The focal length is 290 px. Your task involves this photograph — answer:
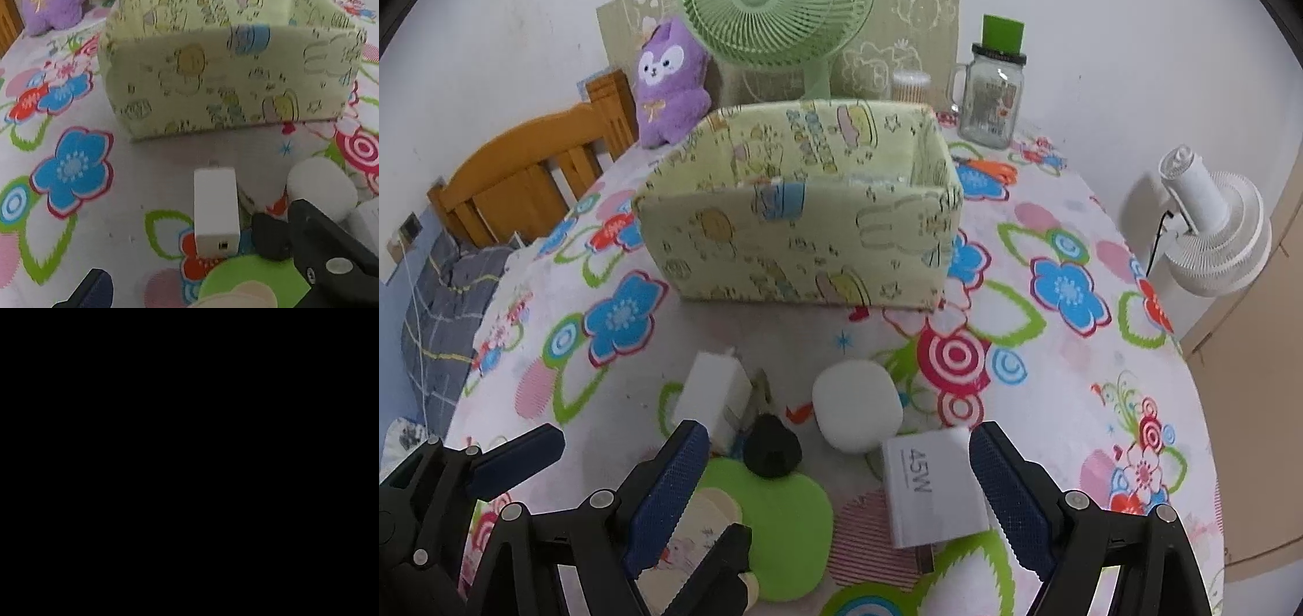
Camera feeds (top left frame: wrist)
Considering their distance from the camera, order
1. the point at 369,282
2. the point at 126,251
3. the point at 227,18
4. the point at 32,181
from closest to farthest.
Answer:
1. the point at 369,282
2. the point at 126,251
3. the point at 32,181
4. the point at 227,18

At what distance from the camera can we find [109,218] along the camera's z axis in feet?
0.68

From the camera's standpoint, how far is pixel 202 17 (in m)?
0.30

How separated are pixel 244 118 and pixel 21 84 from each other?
0.32 metres

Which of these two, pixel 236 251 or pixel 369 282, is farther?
pixel 236 251

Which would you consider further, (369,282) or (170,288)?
(170,288)

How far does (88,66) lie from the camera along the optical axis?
1.142 ft

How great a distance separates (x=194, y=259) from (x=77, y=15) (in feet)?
1.53

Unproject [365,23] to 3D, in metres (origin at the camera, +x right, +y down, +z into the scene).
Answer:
(0.289, -0.236, 0.393)

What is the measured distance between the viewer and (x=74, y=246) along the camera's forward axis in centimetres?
19.4

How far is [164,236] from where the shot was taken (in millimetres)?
193

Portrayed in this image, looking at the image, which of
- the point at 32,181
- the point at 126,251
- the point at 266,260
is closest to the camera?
the point at 266,260

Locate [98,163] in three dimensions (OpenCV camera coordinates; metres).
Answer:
(-0.078, 0.006, 0.242)

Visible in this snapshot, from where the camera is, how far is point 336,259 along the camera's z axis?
0.214 ft

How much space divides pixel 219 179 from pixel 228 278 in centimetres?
6.1

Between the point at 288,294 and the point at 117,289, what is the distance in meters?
0.11

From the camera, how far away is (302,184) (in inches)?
7.45

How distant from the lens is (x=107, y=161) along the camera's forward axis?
24.1 centimetres

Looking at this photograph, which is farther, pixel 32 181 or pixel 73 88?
pixel 73 88

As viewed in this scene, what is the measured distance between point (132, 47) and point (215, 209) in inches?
4.44

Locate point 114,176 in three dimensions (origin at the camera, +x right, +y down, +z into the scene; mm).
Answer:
(-61, 17, 230)

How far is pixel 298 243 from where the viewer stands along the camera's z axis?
3.34 inches

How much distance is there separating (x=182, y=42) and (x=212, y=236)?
119 millimetres
